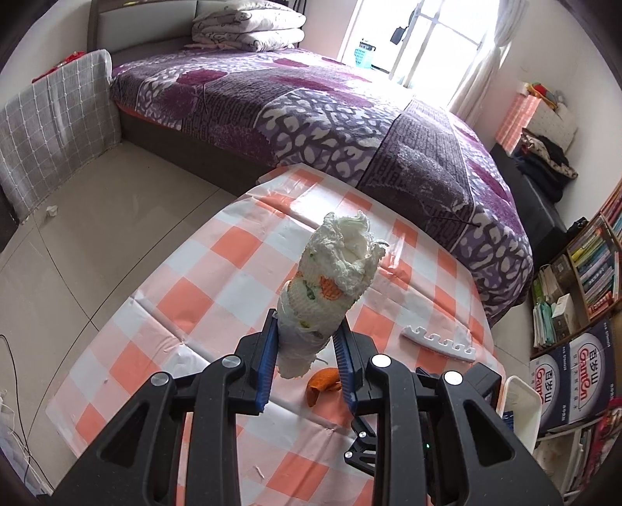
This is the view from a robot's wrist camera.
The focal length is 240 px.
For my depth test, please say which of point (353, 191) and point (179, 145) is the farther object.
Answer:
Farther: point (179, 145)
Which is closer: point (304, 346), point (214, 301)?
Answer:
The closer one is point (304, 346).
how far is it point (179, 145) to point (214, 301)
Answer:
They're about 66.6 cm apart.
